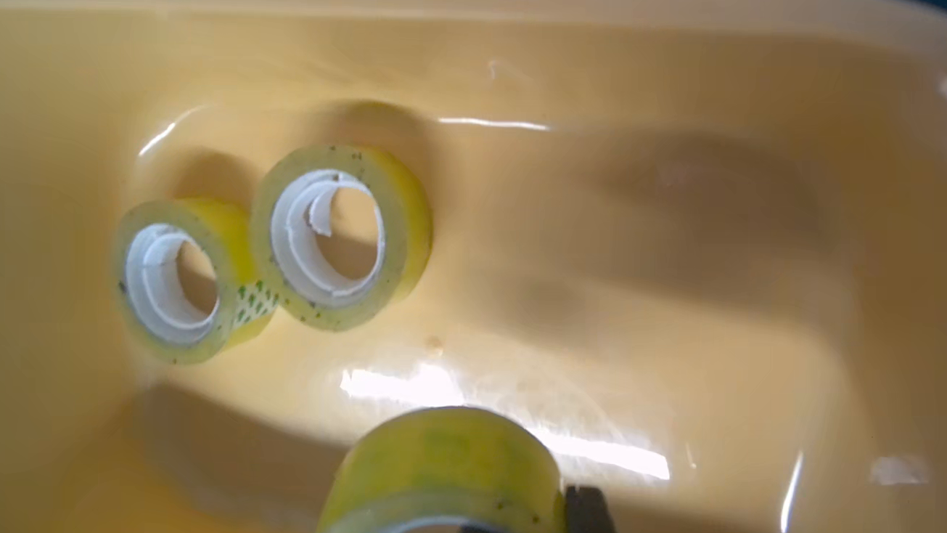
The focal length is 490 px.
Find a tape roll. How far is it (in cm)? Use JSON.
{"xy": [334, 302], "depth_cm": 13.7}
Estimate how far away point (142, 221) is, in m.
0.146
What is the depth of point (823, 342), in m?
0.126
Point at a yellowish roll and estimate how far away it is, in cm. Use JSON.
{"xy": [179, 332], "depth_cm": 15.2}
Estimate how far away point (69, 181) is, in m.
0.141
